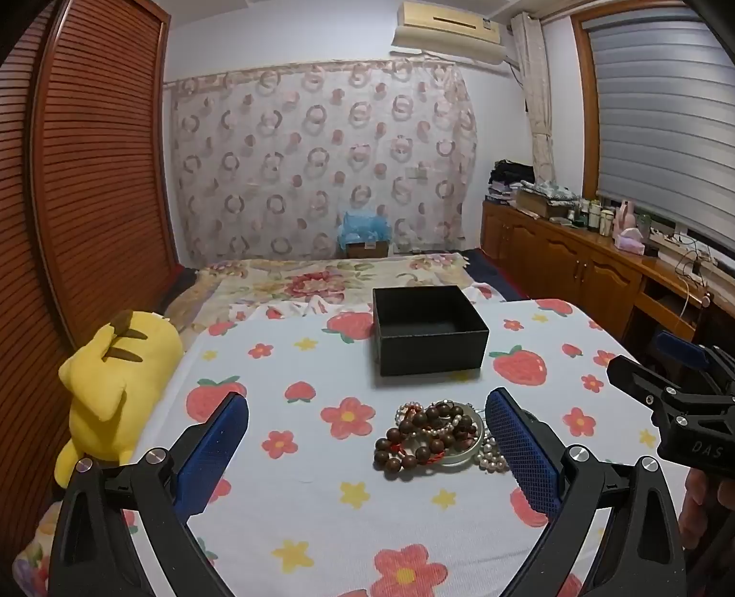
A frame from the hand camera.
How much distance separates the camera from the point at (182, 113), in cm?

Roughly 156.6 cm.

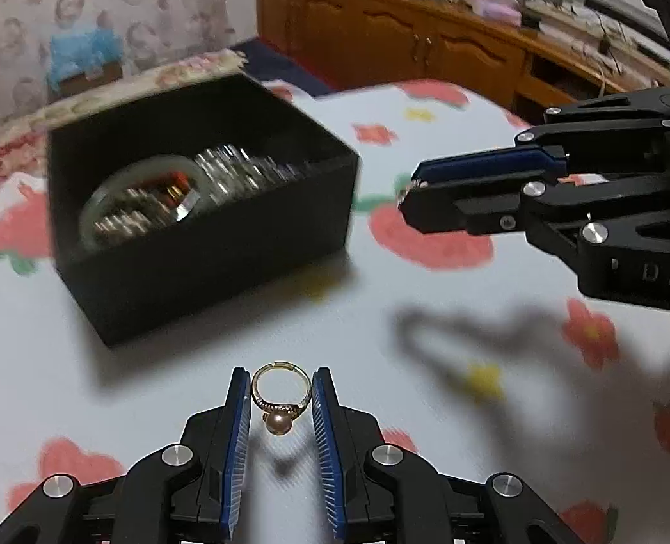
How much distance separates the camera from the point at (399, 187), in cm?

Roughly 24.8 cm.

